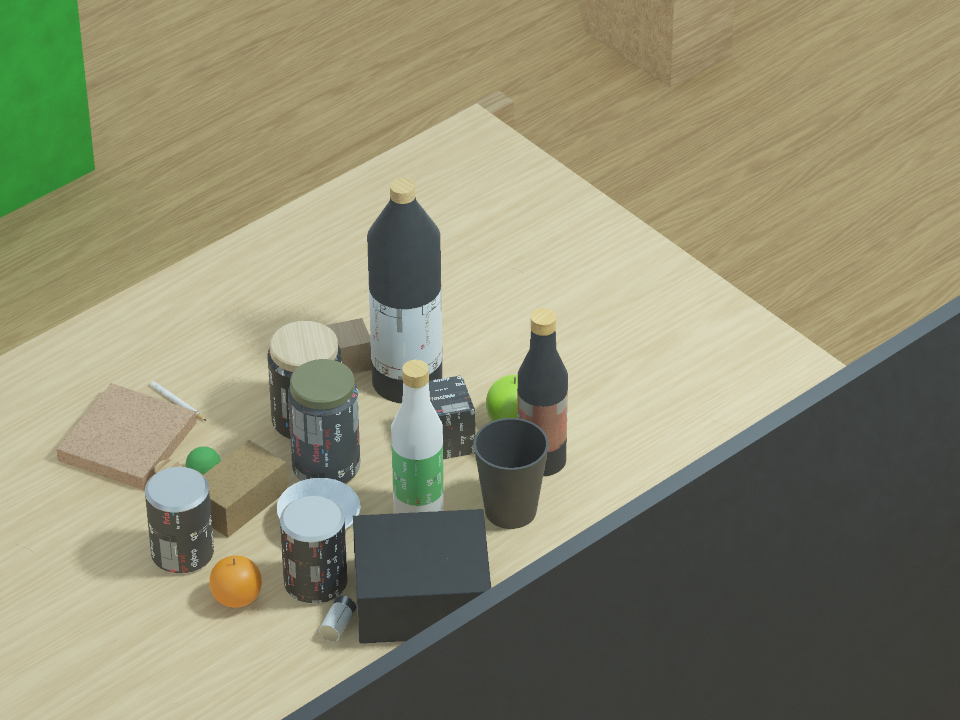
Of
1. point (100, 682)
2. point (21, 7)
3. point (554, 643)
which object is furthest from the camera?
point (21, 7)

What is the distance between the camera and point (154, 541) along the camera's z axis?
12.526 ft

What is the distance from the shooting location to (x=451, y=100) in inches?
232.00

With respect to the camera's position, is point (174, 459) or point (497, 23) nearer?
point (174, 459)

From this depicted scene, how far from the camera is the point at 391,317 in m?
3.964

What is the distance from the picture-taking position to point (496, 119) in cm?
447.6

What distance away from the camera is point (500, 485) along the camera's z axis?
12.583ft

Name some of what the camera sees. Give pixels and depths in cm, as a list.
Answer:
- can (313,549): 373.9 cm
- box (416,570): 374.0 cm

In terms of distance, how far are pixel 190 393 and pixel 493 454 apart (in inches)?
16.53

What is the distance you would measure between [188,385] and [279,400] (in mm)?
166

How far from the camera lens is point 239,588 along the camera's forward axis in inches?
148.19

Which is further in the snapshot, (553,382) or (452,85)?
(452,85)

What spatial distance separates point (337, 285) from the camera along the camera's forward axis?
422.1 centimetres

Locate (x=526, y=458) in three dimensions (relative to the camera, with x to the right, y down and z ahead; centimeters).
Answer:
(5.5, 11.7, 389.9)

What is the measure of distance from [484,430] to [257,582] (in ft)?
1.064

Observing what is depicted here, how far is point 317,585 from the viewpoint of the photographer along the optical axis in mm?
3779

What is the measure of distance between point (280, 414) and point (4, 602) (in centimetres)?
41.5

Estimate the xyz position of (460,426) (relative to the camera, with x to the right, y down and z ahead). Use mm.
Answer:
(-23, 80, 3952)
